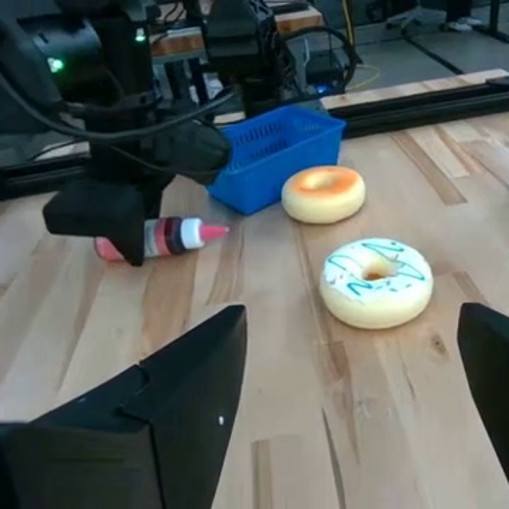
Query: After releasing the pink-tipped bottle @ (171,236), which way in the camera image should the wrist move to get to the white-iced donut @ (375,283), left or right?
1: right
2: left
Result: 1
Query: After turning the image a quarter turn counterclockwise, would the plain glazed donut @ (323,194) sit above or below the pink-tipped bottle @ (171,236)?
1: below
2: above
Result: 2
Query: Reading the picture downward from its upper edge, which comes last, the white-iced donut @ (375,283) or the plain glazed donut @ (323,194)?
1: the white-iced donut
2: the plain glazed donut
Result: 1
